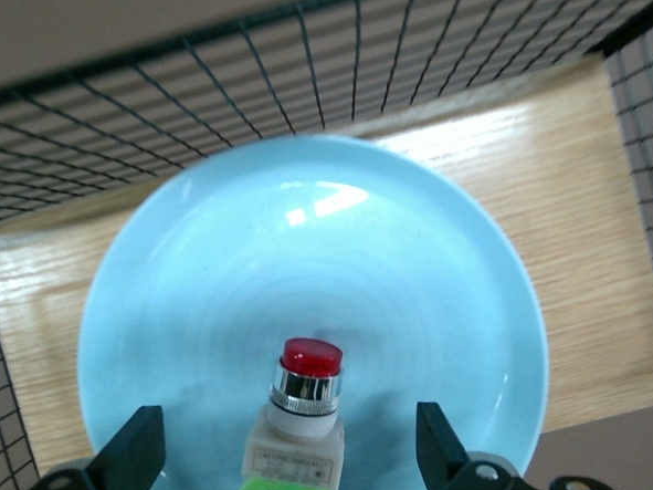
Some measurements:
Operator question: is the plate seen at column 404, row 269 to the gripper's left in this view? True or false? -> false
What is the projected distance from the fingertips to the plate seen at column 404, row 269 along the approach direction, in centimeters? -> ~2.8 centimeters
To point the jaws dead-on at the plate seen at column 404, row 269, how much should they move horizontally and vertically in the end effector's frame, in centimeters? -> 4.8 centimeters to the right and 5.2 centimeters up
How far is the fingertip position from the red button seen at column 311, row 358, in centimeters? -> ~2.2 centimeters
